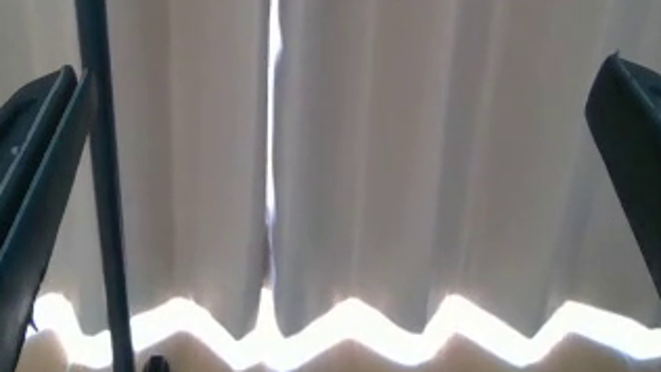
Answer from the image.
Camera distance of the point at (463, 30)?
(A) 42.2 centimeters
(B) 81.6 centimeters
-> B
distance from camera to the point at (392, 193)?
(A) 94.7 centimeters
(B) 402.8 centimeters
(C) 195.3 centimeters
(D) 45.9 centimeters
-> A
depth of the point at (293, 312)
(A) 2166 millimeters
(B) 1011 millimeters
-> B
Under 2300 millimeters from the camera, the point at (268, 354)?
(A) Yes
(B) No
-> A
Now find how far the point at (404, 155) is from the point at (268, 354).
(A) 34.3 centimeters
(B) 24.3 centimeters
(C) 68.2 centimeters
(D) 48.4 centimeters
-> A
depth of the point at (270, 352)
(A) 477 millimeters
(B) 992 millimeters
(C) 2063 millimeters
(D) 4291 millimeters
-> B
